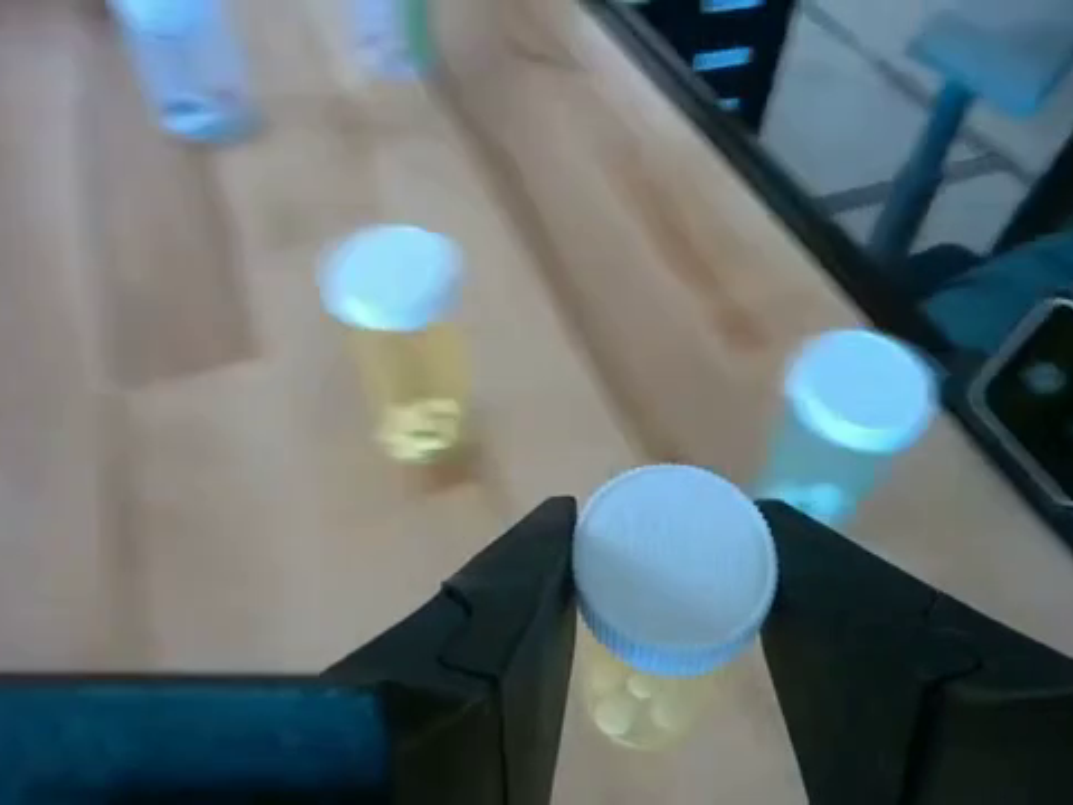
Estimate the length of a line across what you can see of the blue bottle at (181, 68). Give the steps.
True size ≈ 3.8 cm
Endpoints: (141, 84), (237, 47)
Size in pixels = √((237 - 141)² + (84 - 47)²) = 103 px
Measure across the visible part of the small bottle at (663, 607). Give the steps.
True size ≈ 2.3 cm
Endpoints: (580, 607), (770, 607)
Size in pixels = 770 - 580 = 190 px
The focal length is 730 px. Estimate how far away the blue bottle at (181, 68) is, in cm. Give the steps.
Distance from the camera = focal length × true size / size in pixels = 730 × 3.8 / 103 = 26.9 cm
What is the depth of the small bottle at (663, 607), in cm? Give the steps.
Distance from the camera = focal length × true size / size in pixels = 730 × 2.3 / 190 = 8.8 cm
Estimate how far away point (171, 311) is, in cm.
22.0
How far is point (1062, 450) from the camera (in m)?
0.184
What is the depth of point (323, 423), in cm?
20.1
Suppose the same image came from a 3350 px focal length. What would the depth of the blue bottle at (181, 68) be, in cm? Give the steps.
Distance from the camera = focal length × true size / size in pixels = 3350 × 3.8 / 103 = 123.6 cm
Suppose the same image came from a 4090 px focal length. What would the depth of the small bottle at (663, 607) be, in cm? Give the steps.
Distance from the camera = focal length × true size / size in pixels = 4090 × 2.3 / 190 = 49.5 cm
